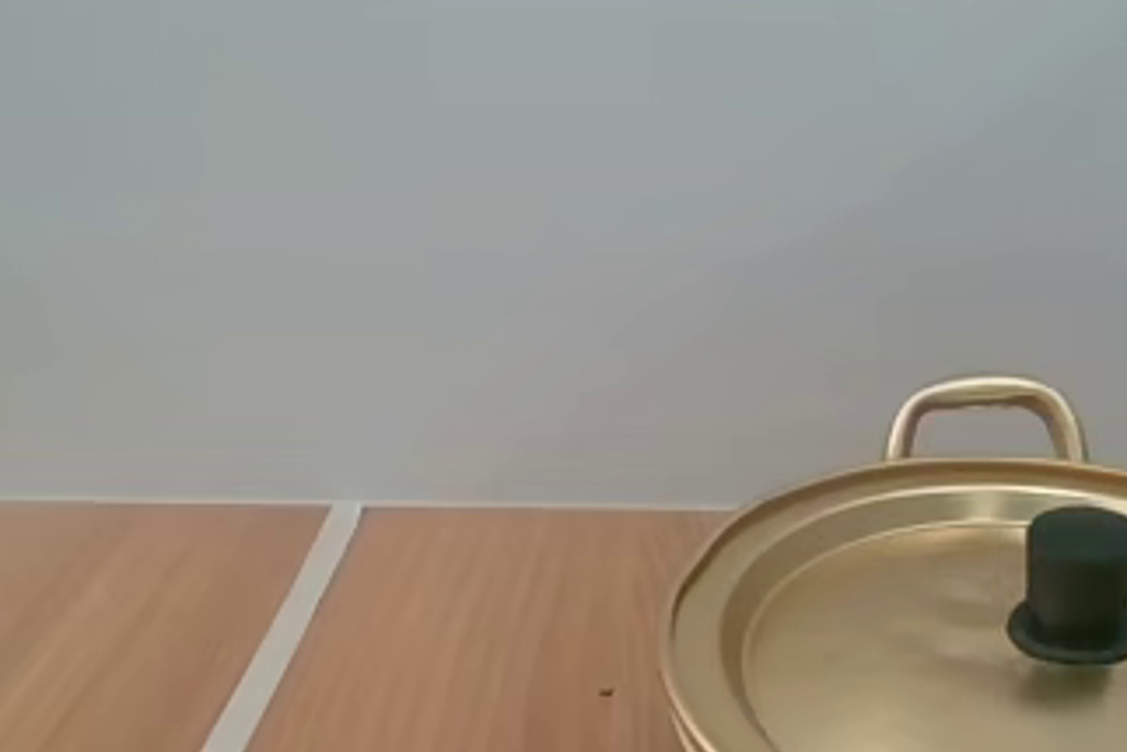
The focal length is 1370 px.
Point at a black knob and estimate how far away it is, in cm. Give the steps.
Location: (1079, 620)
Endpoints: (1078, 508), (1078, 662)
Span in the image = 662 - 508 = 154 px
Real span ≈ 3.1 cm
Distance = focal length · real span / span in the image = 1370 · 3.1 / 154 = 27.6 cm
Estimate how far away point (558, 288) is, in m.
0.463
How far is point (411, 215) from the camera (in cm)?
45.2
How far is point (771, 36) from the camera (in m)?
0.417
